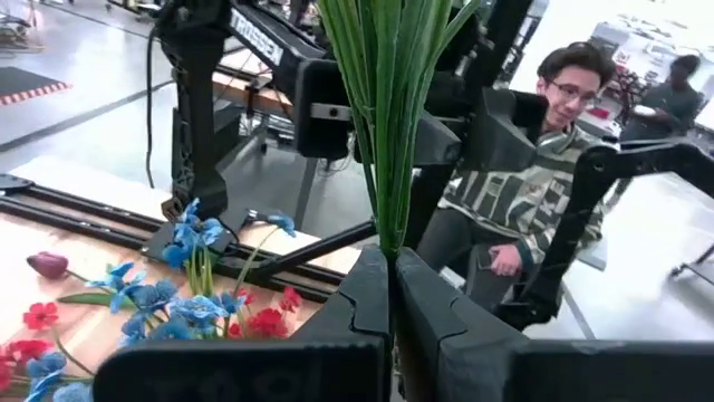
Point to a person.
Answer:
[533, 199]

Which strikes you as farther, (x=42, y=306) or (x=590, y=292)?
(x=590, y=292)

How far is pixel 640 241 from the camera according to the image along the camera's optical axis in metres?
3.645

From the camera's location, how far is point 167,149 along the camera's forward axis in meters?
2.498

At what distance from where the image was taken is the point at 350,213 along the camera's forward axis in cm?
244.4

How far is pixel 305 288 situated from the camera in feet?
2.171

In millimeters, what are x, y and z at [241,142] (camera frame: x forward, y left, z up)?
(2356, 770, 402)

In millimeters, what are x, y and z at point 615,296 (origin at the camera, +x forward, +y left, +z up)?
(2641, -1891, -683)

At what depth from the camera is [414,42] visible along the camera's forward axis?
0.094 metres

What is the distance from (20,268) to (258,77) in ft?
4.149

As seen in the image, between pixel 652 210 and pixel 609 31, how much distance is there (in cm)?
233.0

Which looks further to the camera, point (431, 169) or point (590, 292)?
point (590, 292)

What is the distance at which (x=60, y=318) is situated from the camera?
1.642 feet

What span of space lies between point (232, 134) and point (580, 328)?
2444mm

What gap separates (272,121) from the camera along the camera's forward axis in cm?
262.3

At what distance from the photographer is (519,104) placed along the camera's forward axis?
27.4 cm

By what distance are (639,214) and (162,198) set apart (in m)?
5.200

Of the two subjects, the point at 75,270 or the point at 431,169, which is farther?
the point at 75,270
